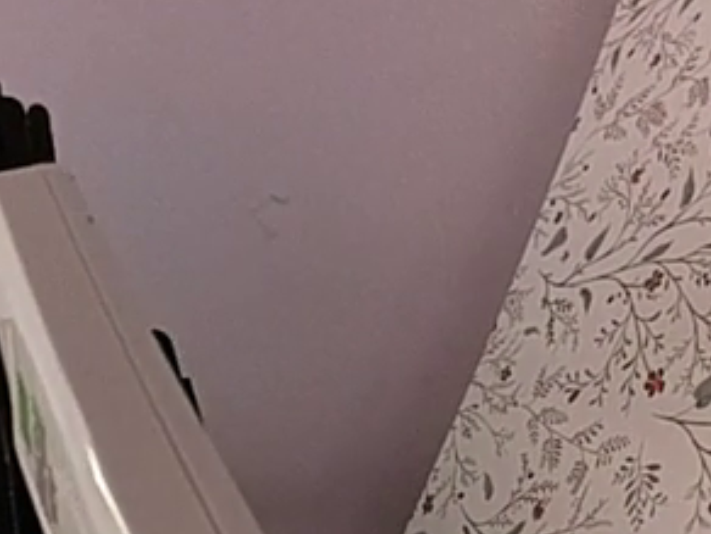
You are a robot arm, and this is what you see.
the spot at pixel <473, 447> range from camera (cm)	62.6
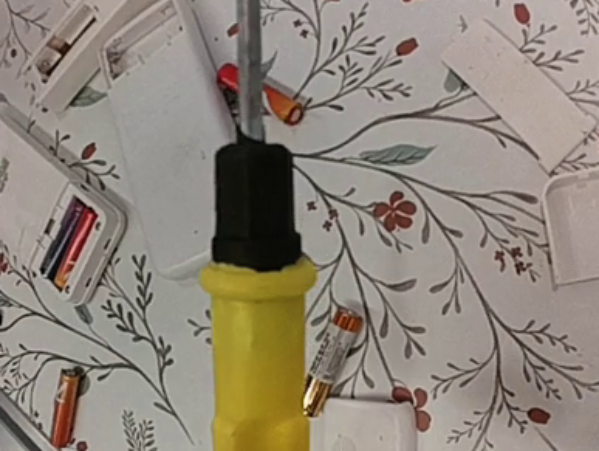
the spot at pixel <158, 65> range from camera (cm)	22.8
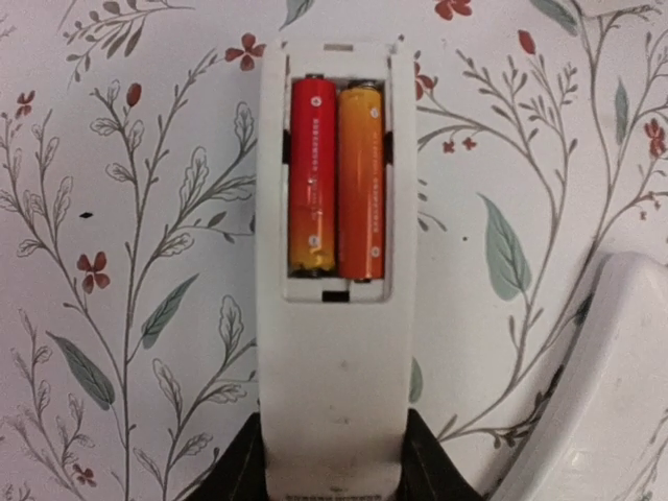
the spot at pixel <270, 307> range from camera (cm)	7.5
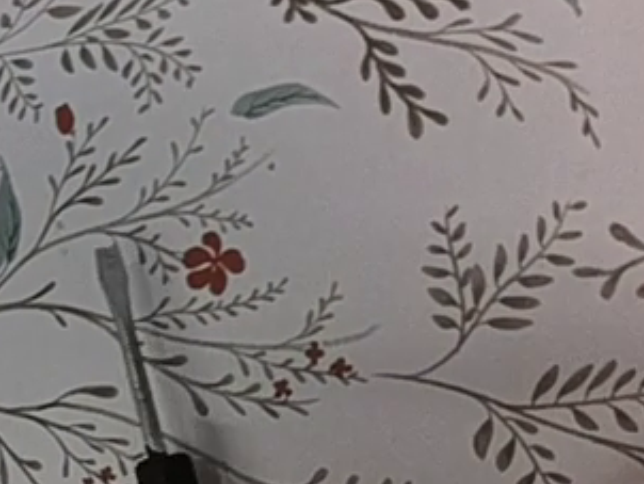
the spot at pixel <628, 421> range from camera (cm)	12.2
